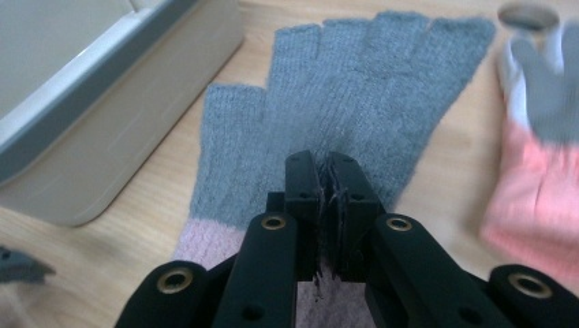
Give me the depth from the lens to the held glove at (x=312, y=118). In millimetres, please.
The photo places the held glove at (x=312, y=118) at a depth of 118 mm.
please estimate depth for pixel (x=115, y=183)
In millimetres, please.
Measured from the camera, pixel (x=115, y=183) is 219 mm away.
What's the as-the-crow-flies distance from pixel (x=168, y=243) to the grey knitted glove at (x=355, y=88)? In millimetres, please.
Taking depth into account, pixel (x=168, y=243) and the grey knitted glove at (x=355, y=88) are 162 mm apart.
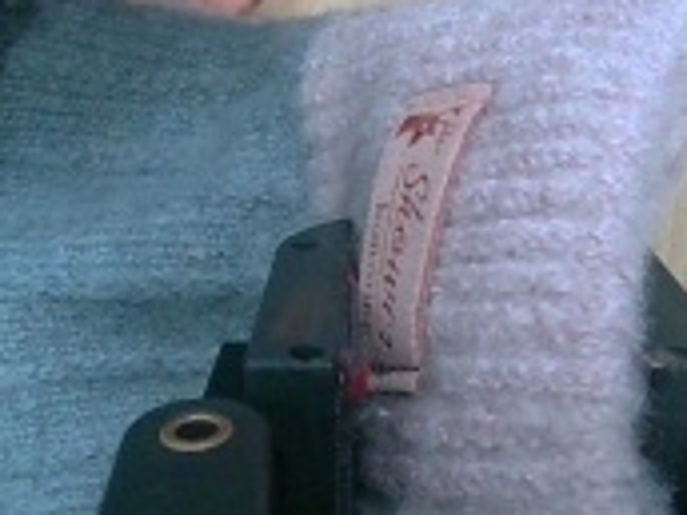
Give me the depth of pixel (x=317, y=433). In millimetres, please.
The photo places pixel (x=317, y=433) at a depth of 75 mm.
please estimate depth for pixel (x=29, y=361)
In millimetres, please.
Measured from the camera, pixel (x=29, y=361) is 120 mm away.
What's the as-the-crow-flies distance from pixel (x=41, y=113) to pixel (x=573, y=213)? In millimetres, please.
Taking depth into account, pixel (x=41, y=113) and pixel (x=573, y=213) are 90 mm apart.
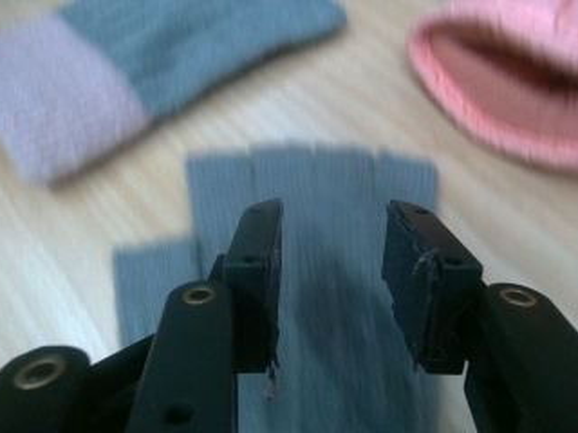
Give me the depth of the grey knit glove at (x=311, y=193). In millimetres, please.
The photo places the grey knit glove at (x=311, y=193) at a depth of 143 mm.
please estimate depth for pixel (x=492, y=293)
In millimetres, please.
Measured from the camera, pixel (x=492, y=293) is 70 mm away.
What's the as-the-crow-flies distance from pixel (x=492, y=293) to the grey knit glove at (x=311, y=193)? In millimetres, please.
Taking depth into account, pixel (x=492, y=293) and the grey knit glove at (x=311, y=193) are 81 mm apart.
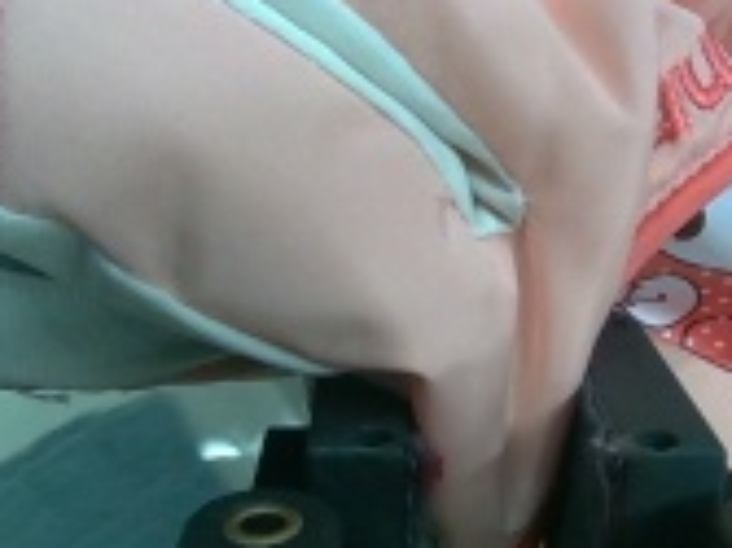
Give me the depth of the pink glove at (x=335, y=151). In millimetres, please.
The photo places the pink glove at (x=335, y=151) at a depth of 70 mm.
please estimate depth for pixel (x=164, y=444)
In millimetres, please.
Measured from the camera, pixel (x=164, y=444) is 317 mm away.
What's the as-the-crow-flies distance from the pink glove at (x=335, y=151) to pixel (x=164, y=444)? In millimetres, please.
Taking depth into account, the pink glove at (x=335, y=151) and pixel (x=164, y=444) are 264 mm apart.
